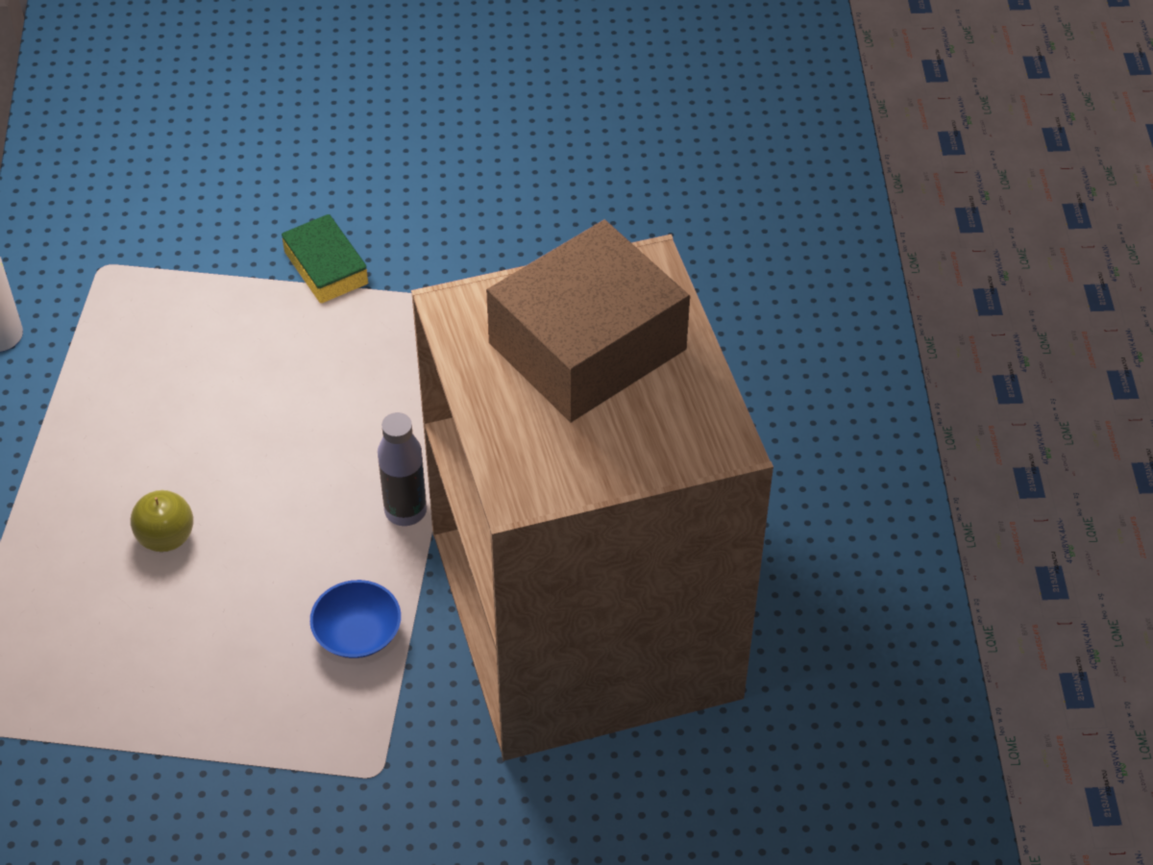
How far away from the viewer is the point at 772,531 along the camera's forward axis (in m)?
2.202

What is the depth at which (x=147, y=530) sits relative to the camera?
2.142 meters

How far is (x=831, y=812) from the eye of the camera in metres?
2.004

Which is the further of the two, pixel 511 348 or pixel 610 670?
pixel 610 670

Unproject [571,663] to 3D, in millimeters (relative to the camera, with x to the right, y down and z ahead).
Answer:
(-5, 211, 1932)

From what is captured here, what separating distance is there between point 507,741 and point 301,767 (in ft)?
0.662

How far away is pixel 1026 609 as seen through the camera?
9.681ft

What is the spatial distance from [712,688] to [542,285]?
47.0cm

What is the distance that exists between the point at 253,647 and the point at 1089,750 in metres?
1.242

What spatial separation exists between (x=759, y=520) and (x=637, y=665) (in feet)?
0.715

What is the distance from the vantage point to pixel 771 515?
2.215 m

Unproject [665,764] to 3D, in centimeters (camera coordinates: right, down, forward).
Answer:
(8.5, 31.9, 203.5)

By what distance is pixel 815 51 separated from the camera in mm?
2652

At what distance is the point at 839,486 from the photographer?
2238 mm

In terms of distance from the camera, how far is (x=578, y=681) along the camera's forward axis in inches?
77.23

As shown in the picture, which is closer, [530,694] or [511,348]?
[511,348]

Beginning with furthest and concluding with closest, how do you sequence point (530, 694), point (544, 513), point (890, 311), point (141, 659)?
point (890, 311), point (141, 659), point (530, 694), point (544, 513)
